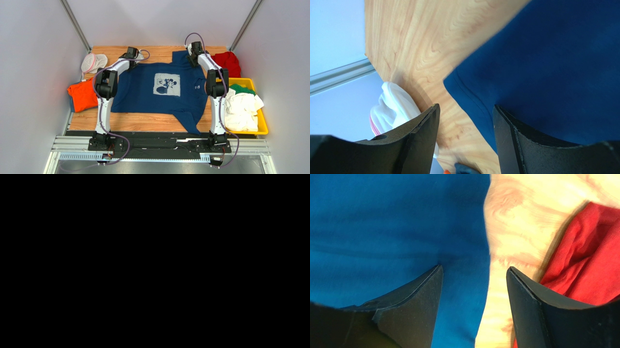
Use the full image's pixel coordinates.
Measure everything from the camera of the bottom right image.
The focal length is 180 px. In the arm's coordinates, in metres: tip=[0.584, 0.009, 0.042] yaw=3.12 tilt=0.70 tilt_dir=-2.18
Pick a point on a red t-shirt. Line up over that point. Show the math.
Red t-shirt: at (606, 257)
Where the gripper would land: (467, 263)
Offset right in the image ≈ 0.156 m
Offset up in the image ≈ -0.010 m (measured in the arm's xy plane; from this camera angle, the point appears above the landing spot)
Image right, in the arm's axes = (cos(yaw), sin(yaw)) = (cos(3.12), sin(3.12)) = (-1.000, 0.022)
Image up, in the arm's axes = (-sin(yaw), cos(yaw)) = (-0.022, -1.000)
Move = offset right × image right + offset up × image up = 0.156 × (-1.000, 0.022) + (-0.010) × (-0.022, -1.000) = (-0.156, 0.013) m
Target = tip + move = (0.584, 0.009) + (-0.156, 0.013) = (0.428, 0.022) m
Distance to move = √((-0.156)² + 0.013²) = 0.157 m
Lined up before the move (within 0.02 m)? 0.157 ≥ 0.02, so no
